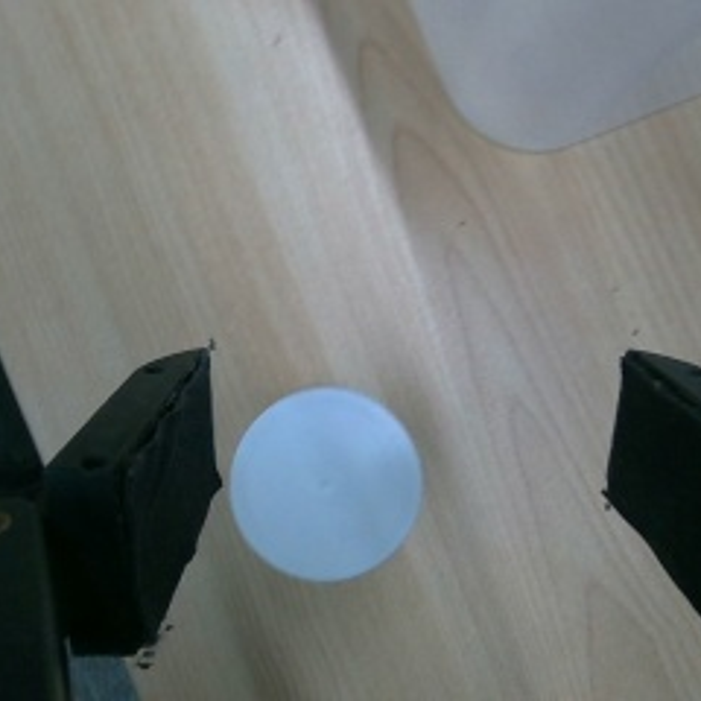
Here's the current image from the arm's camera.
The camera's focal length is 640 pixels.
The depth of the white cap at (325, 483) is 13 centimeters.
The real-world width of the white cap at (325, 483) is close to 4 centimeters.
